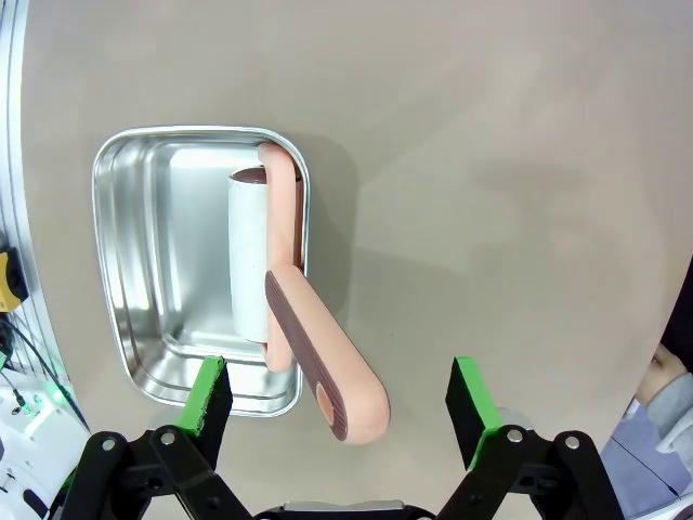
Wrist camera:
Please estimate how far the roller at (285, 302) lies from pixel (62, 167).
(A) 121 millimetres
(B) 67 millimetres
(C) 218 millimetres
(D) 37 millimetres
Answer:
C
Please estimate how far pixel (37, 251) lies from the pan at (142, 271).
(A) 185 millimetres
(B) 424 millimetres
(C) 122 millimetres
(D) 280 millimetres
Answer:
C
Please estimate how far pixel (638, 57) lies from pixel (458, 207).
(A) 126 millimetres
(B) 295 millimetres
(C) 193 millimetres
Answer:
C
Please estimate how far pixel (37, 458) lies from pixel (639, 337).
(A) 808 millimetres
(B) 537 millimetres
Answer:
A
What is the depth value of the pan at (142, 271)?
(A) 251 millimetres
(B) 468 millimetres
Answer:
A
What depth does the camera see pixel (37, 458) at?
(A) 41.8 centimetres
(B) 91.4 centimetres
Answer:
A
